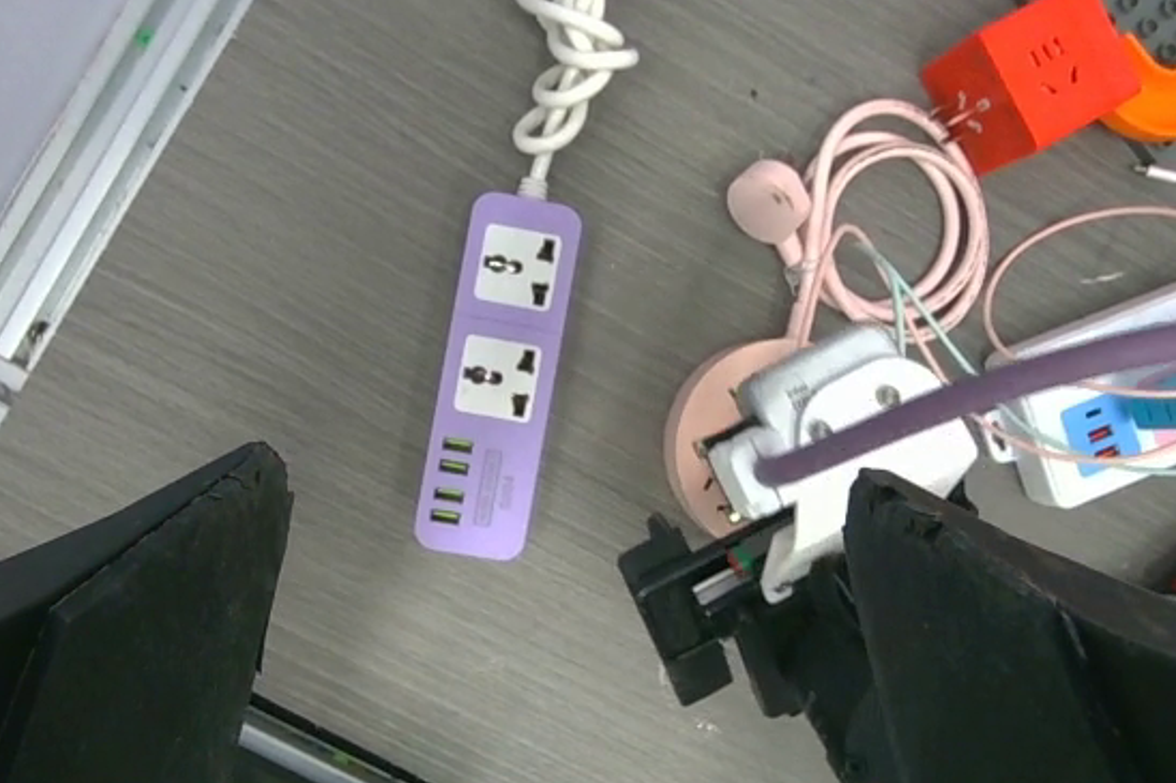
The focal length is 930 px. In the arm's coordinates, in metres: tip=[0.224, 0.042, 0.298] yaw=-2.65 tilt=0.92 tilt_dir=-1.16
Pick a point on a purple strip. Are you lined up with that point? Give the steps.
Purple strip: pixel (501, 376)
Spot straight below the gripper: (514, 435)
Offset right in the image ≈ -0.006 m
Offset up in the image ≈ 0.026 m
Image right, in the arm's axes = (cos(yaw), sin(yaw)) = (cos(-2.65), sin(-2.65)) = (-0.882, -0.472)
Image up, in the arm's axes = (-sin(yaw), cos(yaw)) = (0.472, -0.882)
Move = offset right × image right + offset up × image up = -0.006 × (-0.882, -0.472) + 0.026 × (0.472, -0.882) = (0.018, -0.020) m
Target = tip + move = (0.224, 0.042) + (0.018, -0.020) = (0.242, 0.022) m
Length of the move = √(0.018² + (-0.020)²) = 0.027 m
Lined up (within 0.02 m)? 0.027 ≥ 0.02, so no
